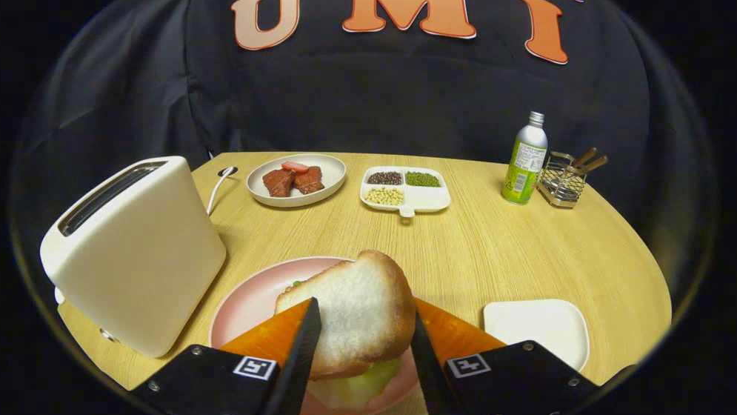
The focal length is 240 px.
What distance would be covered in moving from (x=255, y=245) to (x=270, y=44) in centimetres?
75.8

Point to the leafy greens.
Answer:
[357,387]

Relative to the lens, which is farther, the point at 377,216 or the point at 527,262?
the point at 377,216

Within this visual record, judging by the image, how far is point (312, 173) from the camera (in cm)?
51.7

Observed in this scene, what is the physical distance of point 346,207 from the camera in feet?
1.40

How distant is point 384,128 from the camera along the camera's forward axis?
72.2cm

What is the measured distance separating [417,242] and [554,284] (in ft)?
0.72

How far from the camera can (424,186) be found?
18.82 inches

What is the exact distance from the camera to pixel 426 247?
0.34m

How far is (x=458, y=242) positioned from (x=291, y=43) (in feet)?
2.64

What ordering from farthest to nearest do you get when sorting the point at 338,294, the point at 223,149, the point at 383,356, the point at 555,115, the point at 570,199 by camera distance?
the point at 223,149, the point at 555,115, the point at 570,199, the point at 338,294, the point at 383,356

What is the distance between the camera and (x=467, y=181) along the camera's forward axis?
1.759 ft

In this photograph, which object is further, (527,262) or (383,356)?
(527,262)

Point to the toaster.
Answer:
[133, 253]

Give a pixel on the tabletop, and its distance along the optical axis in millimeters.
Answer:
(475, 247), 332 millimeters

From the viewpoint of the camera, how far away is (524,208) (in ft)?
1.40

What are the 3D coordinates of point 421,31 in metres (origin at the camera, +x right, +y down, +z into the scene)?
(0.151, -0.560, 0.490)

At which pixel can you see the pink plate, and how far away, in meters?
(244, 306), 0.214 meters

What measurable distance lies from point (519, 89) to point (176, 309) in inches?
35.66

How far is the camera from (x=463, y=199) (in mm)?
460

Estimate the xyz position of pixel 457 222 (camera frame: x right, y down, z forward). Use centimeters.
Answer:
(15.0, 3.0, 39.1)
